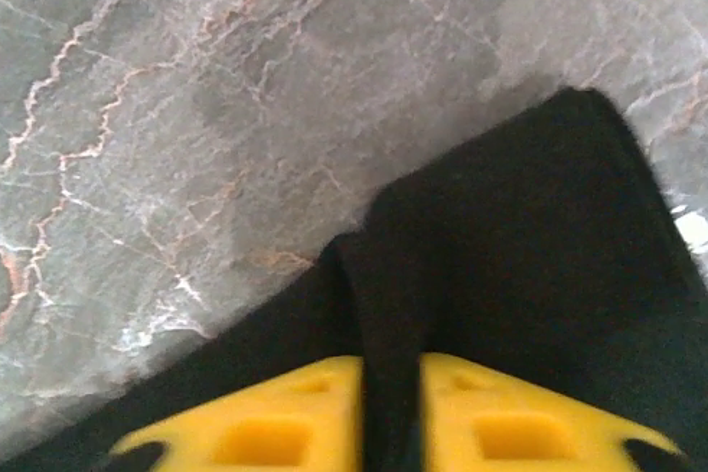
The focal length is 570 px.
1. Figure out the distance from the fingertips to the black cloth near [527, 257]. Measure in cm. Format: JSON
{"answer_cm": 3.0}
